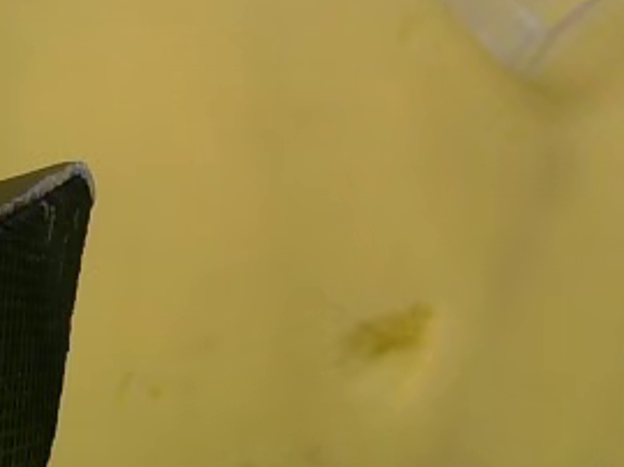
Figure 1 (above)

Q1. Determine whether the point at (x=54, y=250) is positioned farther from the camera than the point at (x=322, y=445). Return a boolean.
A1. False

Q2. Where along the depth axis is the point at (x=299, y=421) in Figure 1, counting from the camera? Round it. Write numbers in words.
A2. Sixteen centimetres

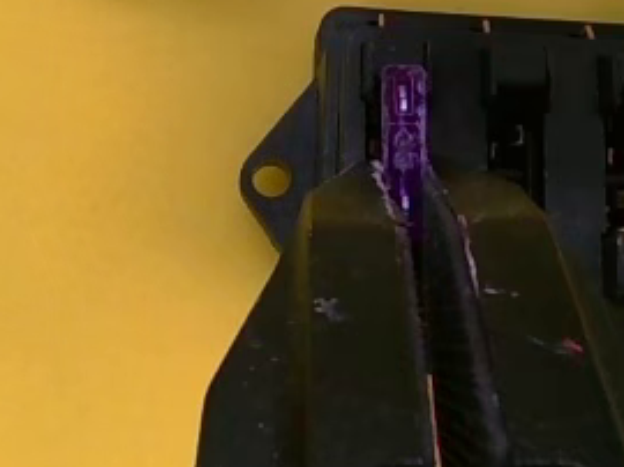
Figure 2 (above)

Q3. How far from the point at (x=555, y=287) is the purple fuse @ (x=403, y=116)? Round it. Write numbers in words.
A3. Four centimetres

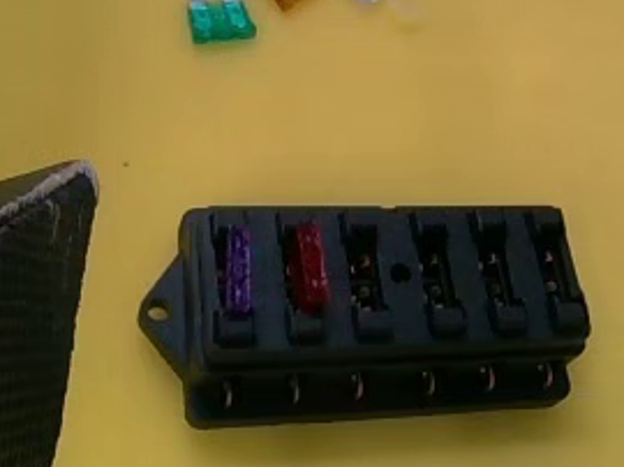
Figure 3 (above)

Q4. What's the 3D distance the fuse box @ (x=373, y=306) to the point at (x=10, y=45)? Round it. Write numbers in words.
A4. Twelve centimetres

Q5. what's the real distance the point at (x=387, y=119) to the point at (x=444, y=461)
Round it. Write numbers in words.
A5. Nine centimetres

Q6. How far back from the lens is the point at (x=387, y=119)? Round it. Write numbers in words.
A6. Twenty-five centimetres

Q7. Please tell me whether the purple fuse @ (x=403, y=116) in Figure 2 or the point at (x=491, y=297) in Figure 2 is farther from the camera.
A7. The purple fuse @ (x=403, y=116) in Figure 2

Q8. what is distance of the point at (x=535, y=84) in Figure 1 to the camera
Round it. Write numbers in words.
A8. Eighteen centimetres

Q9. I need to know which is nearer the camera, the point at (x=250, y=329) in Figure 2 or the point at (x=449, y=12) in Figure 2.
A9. The point at (x=250, y=329) in Figure 2

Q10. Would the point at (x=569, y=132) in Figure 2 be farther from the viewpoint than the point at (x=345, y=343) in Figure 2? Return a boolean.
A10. True

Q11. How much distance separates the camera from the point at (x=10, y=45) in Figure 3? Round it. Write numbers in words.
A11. Twenty-three centimetres

